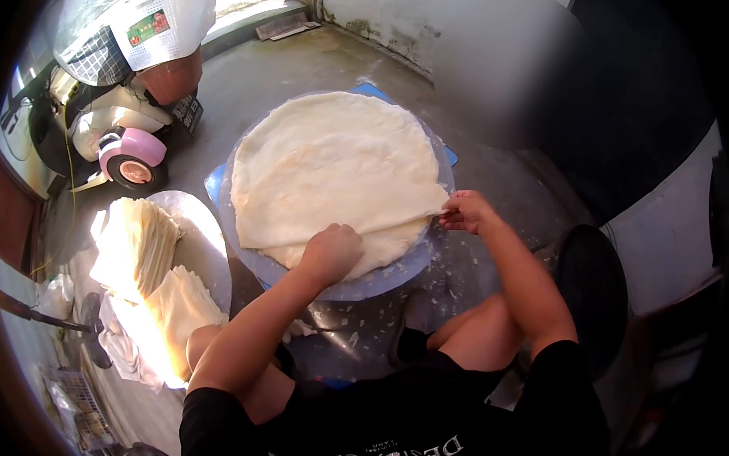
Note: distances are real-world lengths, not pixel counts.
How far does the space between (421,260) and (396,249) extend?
8.0cm

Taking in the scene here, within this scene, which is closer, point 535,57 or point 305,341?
point 305,341

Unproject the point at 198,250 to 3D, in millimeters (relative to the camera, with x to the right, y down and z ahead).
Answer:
(-438, 65, 534)

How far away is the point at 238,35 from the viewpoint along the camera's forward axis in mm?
1282

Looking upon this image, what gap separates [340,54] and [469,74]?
861 mm

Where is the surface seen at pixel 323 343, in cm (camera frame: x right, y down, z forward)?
(-13.1, 37.9, 72.0)

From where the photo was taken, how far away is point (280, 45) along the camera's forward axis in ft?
4.537

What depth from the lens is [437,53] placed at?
44.76 inches

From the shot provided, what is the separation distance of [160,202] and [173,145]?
472mm

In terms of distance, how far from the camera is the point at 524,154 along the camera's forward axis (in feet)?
3.568

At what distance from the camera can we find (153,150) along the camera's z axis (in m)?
0.676

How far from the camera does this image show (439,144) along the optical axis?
0.648 metres

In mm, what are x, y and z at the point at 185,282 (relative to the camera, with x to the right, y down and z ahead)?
(-386, 125, 413)

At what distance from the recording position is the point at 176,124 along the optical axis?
81.8cm

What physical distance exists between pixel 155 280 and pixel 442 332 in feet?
2.344

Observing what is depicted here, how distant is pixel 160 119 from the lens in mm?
702

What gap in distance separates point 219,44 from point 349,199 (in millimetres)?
1858

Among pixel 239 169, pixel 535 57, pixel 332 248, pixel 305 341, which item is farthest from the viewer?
pixel 535 57

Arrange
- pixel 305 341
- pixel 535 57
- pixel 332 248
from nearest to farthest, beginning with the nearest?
pixel 332 248
pixel 305 341
pixel 535 57

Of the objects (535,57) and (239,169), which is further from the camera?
(535,57)

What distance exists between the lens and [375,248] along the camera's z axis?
19.19 inches

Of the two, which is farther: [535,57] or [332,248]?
[535,57]

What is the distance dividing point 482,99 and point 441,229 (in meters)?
1.053
